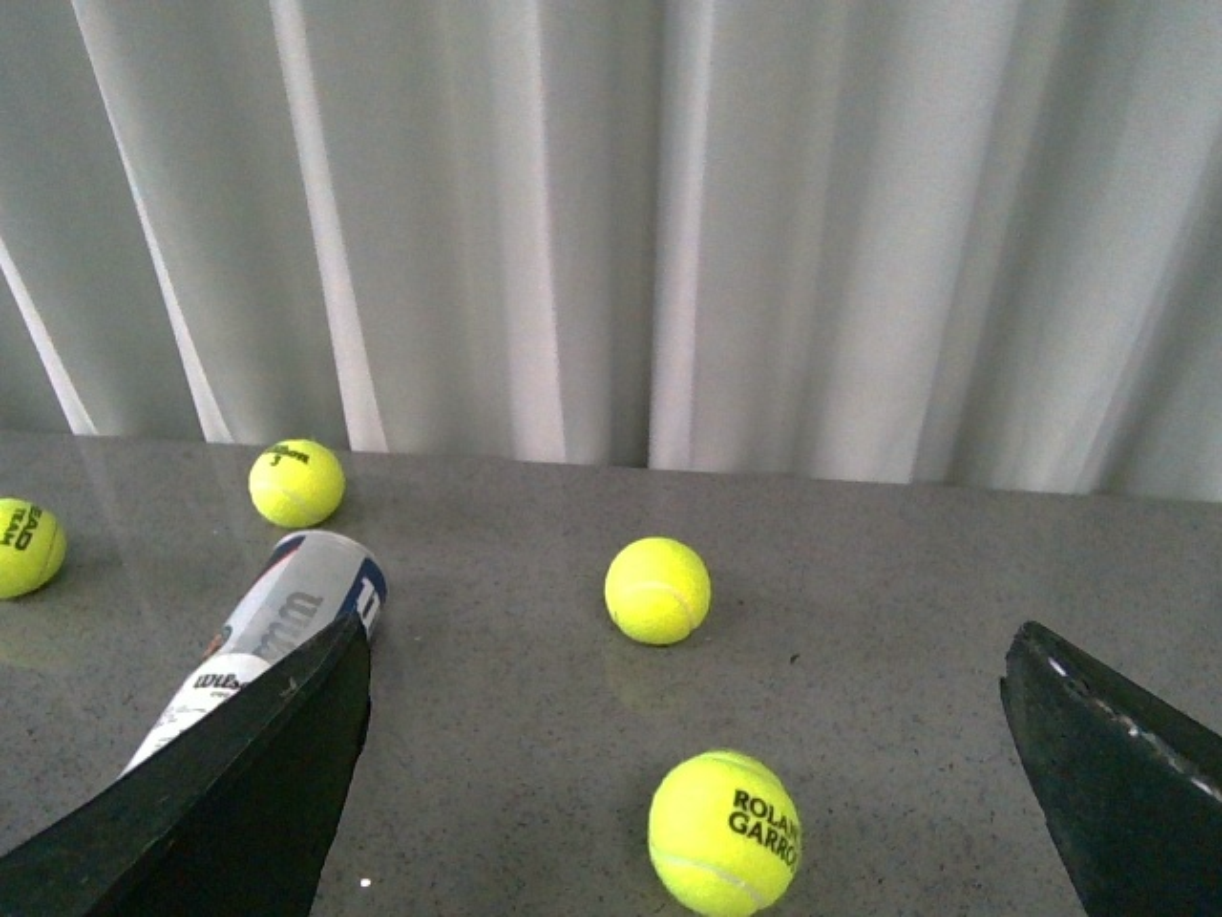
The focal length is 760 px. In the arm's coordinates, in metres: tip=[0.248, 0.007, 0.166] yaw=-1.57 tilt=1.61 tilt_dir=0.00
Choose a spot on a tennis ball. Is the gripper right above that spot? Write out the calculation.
Tennis ball: at (722, 816)
Where the gripper would land: below the image
Gap right in the image ≈ 0.032 m
Gap up in the image ≈ 0.130 m
Image right, in the arm's axes = (cos(yaw), sin(yaw)) = (cos(-1.57), sin(-1.57)) = (0.001, -1.000)
Image up, in the arm's axes = (-sin(yaw), cos(yaw)) = (1.000, 0.001)
Move = gap right × image right + gap up × image up = 0.032 × (0.001, -1.000) + 0.130 × (1.000, 0.001) = (0.130, -0.032) m
Target = tip + move = (0.248, 0.007) + (0.130, -0.032) = (0.378, -0.025) m
Distance to move = √(0.130² + (-0.032)²) = 0.134 m
Lined up (within 0.02 m)? 0.134 ≥ 0.02, so no
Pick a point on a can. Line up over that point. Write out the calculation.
Can: at (319, 577)
Where the gripper would land: below the image
Gap right in the image ≈ -0.184 m
Gap up in the image ≈ 0.284 m
Image right, in the arm's axes = (cos(yaw), sin(yaw)) = (cos(-1.57), sin(-1.57)) = (0.001, -1.000)
Image up, in the arm's axes = (-sin(yaw), cos(yaw)) = (1.000, 0.001)
Move = gap right × image right + gap up × image up = -0.184 × (0.001, -1.000) + 0.284 × (1.000, 0.001) = (0.284, 0.184) m
Target = tip + move = (0.248, 0.007) + (0.284, 0.184) = (0.532, 0.191) m
Distance to move = √(0.284² + 0.184²) = 0.338 m
Lined up to begin with (within 0.02 m)? 0.338 ≥ 0.02, so no
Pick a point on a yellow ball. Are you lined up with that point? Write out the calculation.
Yellow ball: at (659, 591)
Where the gripper would land: below the image
Gap right in the image ≈ 0.015 m
Gap up in the image ≈ 0.296 m
Image right, in the arm's axes = (cos(yaw), sin(yaw)) = (cos(-1.57), sin(-1.57)) = (0.001, -1.000)
Image up, in the arm's axes = (-sin(yaw), cos(yaw)) = (1.000, 0.001)
Move = gap right × image right + gap up × image up = 0.015 × (0.001, -1.000) + 0.296 × (1.000, 0.001) = (0.296, -0.015) m
Target = tip + move = (0.248, 0.007) + (0.296, -0.015) = (0.544, -0.008) m
Distance to move = √(0.296² + (-0.015)²) = 0.296 m
Lined up (within 0.02 m)? 0.296 ≥ 0.02, so no
